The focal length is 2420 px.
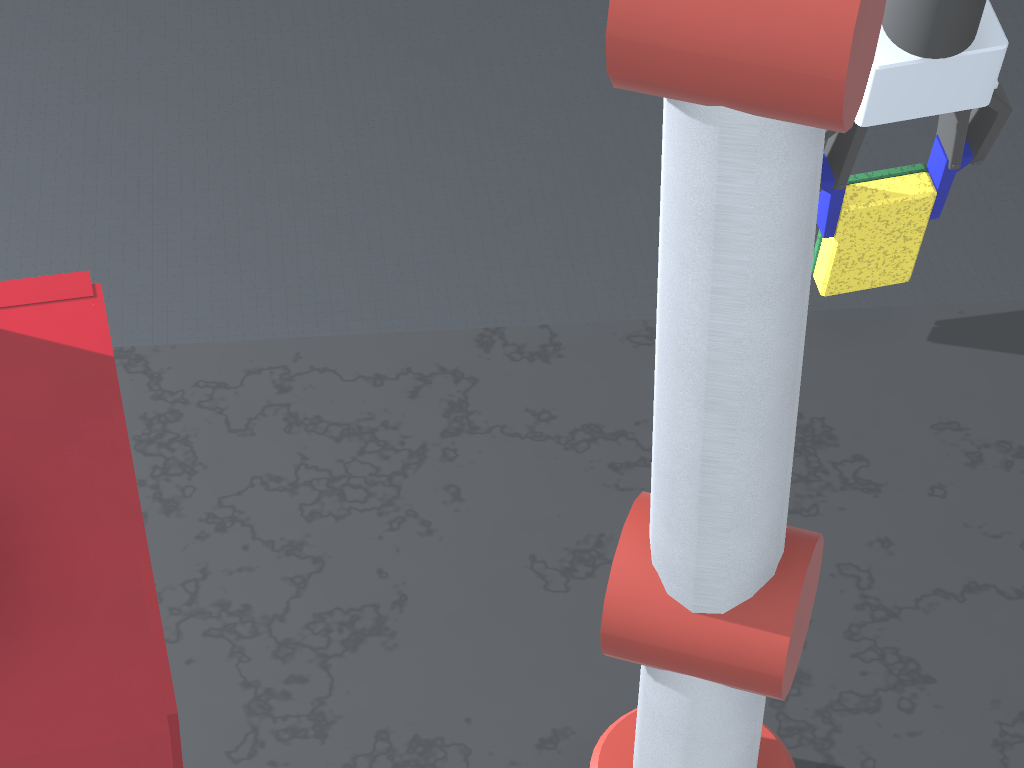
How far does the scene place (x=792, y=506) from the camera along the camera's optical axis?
141.1 cm

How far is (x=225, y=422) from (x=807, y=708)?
15.70 inches

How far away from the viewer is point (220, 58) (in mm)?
3214

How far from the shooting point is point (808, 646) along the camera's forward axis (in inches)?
52.13

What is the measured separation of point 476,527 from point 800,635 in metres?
0.307

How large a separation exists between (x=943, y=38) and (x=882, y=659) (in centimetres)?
33.7

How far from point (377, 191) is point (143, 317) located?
0.365 m

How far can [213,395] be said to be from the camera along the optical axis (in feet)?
4.840

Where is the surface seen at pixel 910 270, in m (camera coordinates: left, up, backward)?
(-0.249, 0.071, -1.512)

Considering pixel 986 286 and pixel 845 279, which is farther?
pixel 986 286

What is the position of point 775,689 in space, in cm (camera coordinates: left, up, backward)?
(-12.0, -13.9, -110.1)

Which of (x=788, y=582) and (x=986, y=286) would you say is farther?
(x=986, y=286)

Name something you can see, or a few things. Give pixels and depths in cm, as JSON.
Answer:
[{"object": "sponge", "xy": [875, 231], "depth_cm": 146.5}]

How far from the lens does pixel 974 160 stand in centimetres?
142.8

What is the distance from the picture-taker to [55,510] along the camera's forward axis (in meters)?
0.815

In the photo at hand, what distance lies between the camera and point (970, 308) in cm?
155.9

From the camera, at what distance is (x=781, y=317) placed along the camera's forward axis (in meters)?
0.955

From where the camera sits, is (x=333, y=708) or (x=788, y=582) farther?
(x=333, y=708)
